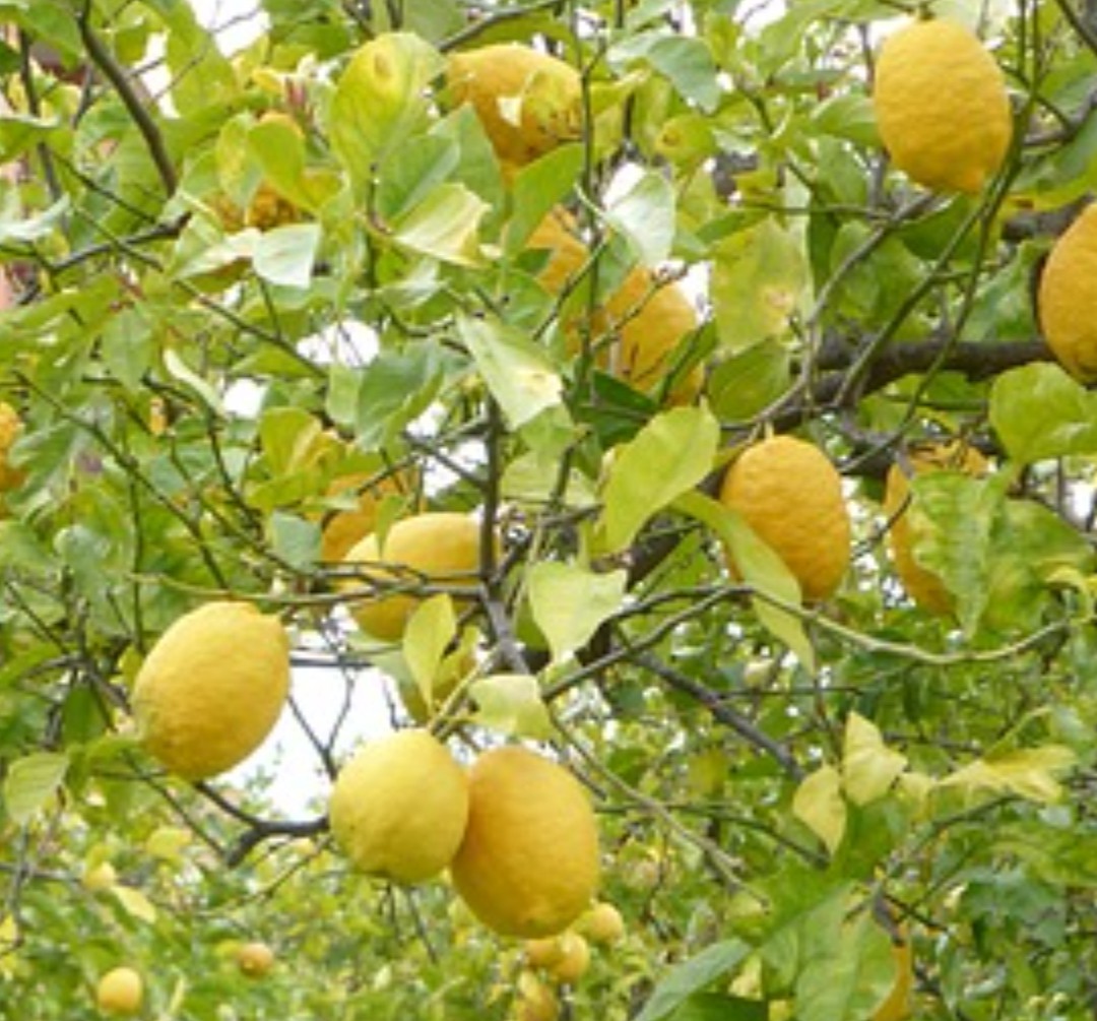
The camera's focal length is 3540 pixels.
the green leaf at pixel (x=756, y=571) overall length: 0.10 m
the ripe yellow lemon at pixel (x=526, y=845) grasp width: 0.07 m
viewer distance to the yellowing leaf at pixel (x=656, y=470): 1.67 m
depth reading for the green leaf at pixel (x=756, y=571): 1.75 m
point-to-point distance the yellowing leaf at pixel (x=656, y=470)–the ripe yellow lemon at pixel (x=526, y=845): 0.19 m
